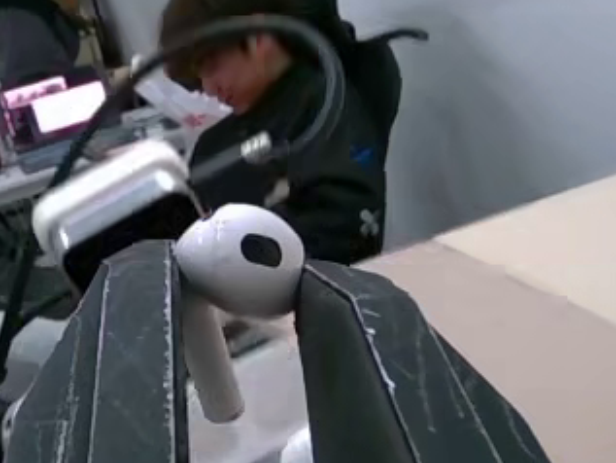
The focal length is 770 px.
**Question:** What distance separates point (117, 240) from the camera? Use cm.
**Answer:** 20.3

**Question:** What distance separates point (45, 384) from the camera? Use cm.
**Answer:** 6.6

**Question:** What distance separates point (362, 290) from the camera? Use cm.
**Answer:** 8.4

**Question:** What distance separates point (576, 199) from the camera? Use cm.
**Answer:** 83.2

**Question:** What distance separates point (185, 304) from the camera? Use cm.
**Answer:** 10.2

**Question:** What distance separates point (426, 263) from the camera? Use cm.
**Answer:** 75.5

